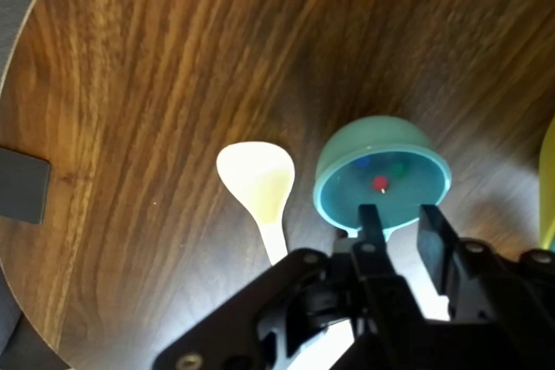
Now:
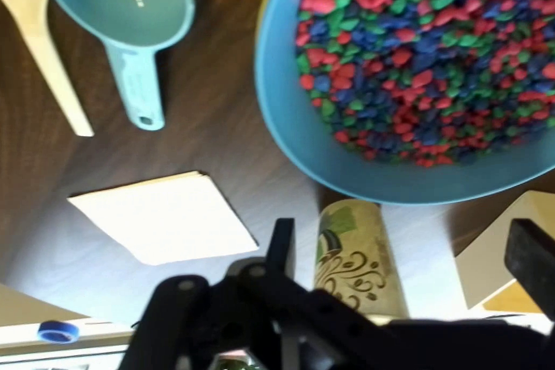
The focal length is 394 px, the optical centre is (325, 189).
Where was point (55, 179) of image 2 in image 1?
hidden
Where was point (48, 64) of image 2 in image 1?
[276, 249]
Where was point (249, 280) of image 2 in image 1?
on the gripper
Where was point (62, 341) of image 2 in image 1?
out of view
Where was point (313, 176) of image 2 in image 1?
out of view
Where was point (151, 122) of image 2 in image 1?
hidden
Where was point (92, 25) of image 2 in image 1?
[344, 221]
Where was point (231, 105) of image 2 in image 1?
hidden
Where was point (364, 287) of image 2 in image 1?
out of view
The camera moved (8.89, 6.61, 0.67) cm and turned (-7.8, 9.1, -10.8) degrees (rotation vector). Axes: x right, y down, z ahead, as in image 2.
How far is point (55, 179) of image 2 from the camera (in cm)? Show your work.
Same point in image 1: hidden, so can't triangulate
Depth ≈ 31.7 cm
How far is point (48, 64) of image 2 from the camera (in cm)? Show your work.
Same point in image 1: (276, 249)
Lens distortion: small
Corrected for the turn = (276, 249) rotated by (7.8, -9.1, 10.8) degrees = (206, 180)
Disparity in x = 206 - 48 = 158 px
Pixels from centre = 206 - 325 = -119 px
Depth = (focal length * move right - pixels from centre * move ahead) / disparity = (394 * 8.89 - (-119) * 0.67) / 158 = (3502.66 - (-79.73)) / 158 = 3582.39 / 158 = 22.7 cm
